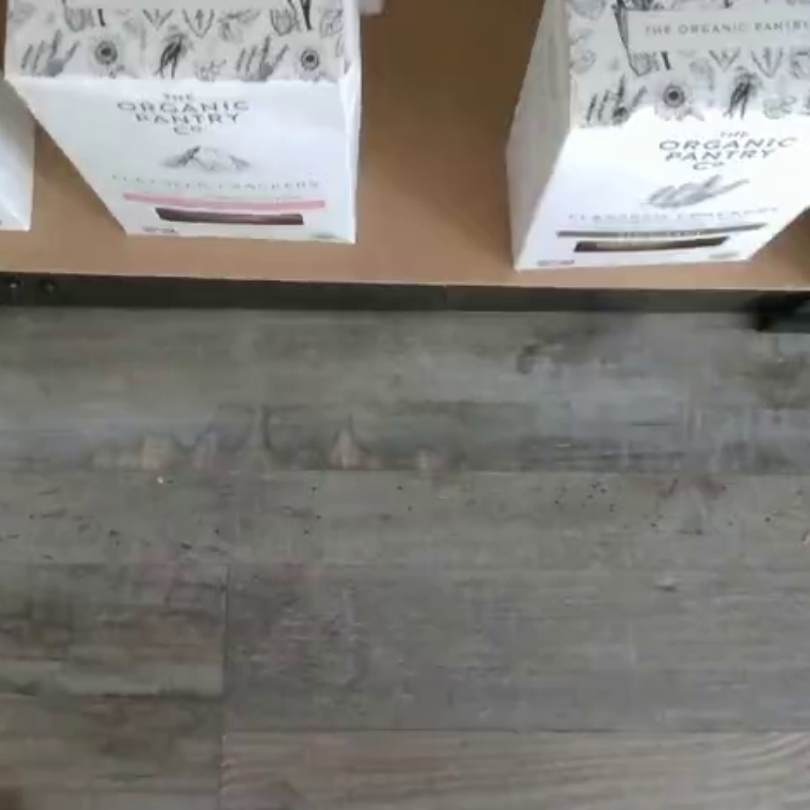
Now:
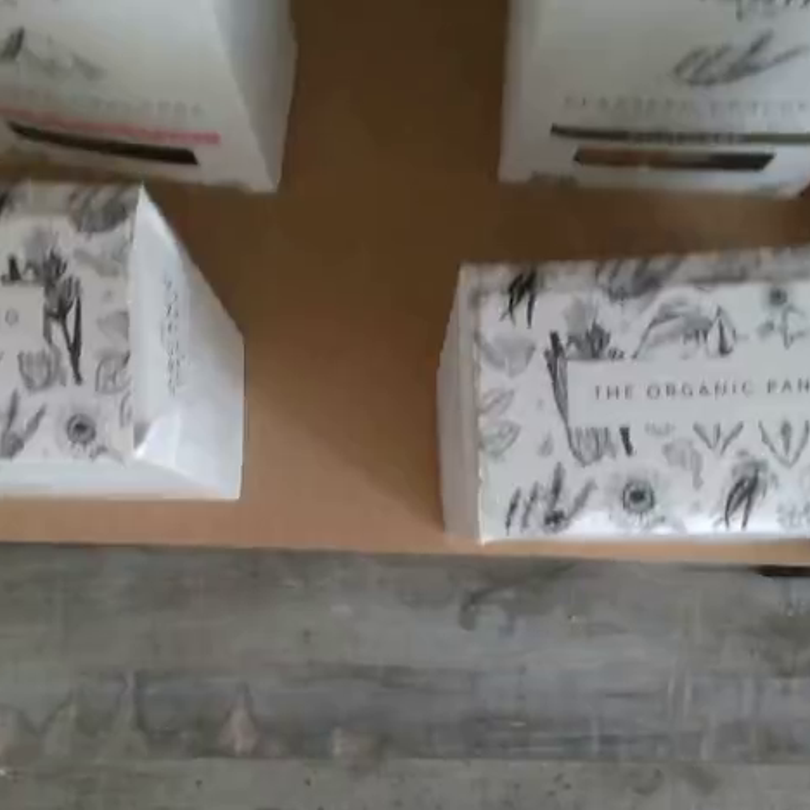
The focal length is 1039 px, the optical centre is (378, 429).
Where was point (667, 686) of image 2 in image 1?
[682, 416]
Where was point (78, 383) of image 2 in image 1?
[309, 29]
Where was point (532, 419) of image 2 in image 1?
[605, 48]
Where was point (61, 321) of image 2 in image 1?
out of view
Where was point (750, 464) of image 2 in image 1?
[745, 75]
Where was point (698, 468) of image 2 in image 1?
[712, 78]
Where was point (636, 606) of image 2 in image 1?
[657, 356]
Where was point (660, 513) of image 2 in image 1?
[688, 106]
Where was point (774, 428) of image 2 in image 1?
[760, 52]
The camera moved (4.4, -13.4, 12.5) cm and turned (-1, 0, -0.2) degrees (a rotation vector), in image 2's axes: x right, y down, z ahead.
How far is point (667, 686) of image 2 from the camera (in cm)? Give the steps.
Match in image 1: (682, 416)
Lens distortion: small
Corrected for the turn = (682, 416) rotated by (1, 0, 0.2) degrees = (682, 399)
Parallax in y = 399 − 686 = -287 px
Pixels from centre = 399 − 429 = -30 px
Depth = (focal length × move down − pixels from centre × move ahead) / parallax = (1039 × (-13.4) − (-30) × 12.5) / (-287) = (-13922.6 − (-375)) / (-287) = -13547.6 / (-287) = 47.2 cm
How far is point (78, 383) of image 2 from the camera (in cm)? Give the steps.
Match in image 1: (309, 29)
Lens distortion: small
Corrected for the turn = (309, 29) rotated by (1, 0, 0.2) degrees = (310, 8)
Parallax in y = 8 − 383 = -375 px
Pixels from centre = 8 − 429 = -421 px
Depth = (focal length × move down − pixels from centre × move ahead) / parallax = (1039 × (-13.4) − (-421) × 12.5) / (-375) = (-13922.6 − (-5262.5)) / (-375) = -8660.1 / (-375) = 23.1 cm
